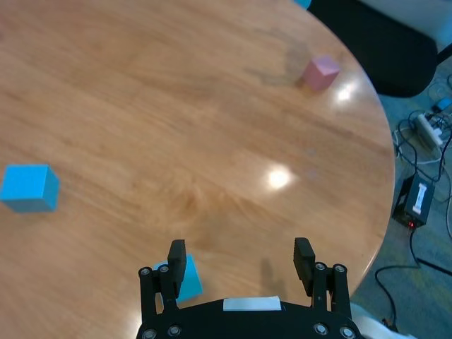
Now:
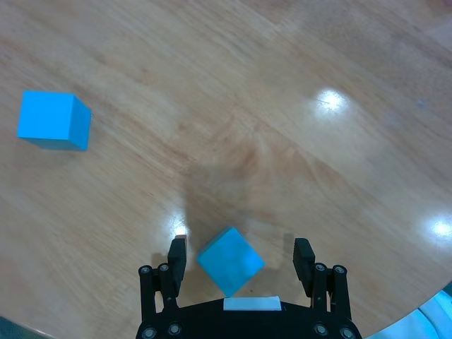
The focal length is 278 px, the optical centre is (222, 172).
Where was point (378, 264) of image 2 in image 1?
hidden
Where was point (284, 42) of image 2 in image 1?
[207, 120]
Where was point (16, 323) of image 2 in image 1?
out of view
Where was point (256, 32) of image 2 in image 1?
[186, 115]
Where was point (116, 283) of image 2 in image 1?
[81, 322]
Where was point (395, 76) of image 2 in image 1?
[289, 136]
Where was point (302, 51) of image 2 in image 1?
[221, 125]
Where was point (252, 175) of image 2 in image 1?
[193, 215]
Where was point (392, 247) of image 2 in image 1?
hidden
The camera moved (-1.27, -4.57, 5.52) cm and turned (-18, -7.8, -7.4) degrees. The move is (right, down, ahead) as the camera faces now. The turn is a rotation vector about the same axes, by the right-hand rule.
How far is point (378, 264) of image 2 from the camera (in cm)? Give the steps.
Same point in image 1: hidden, so can't triangulate
Depth by eye ≈ 20.4 cm
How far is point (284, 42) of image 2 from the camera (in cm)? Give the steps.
Same point in image 1: (207, 120)
Lens distortion: small
With the camera's turn undone = (207, 120) rotated by (18, 7.8, 7.4) degrees = (259, 21)
Disparity in x = 259 − 284 = -25 px
Pixels from centre = 259 − 222 = 37 px
Depth = (focal length × move right − pixels from centre × move ahead) ÷ disparity = (278 × (-1.27) − 37 × 5.52) ÷ (-25) = (-353.06 − 204.24) ÷ (-25) = -557.3 ÷ (-25) = 22.3 cm
